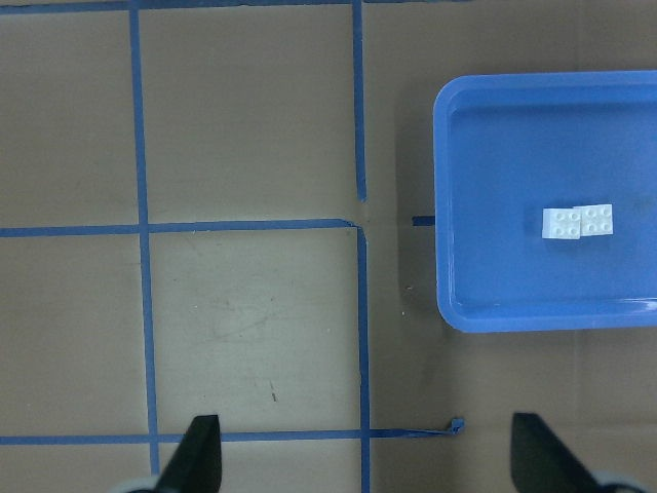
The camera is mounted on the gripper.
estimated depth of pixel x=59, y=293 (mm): 532
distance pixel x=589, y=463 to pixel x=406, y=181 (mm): 386
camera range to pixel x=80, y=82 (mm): 517
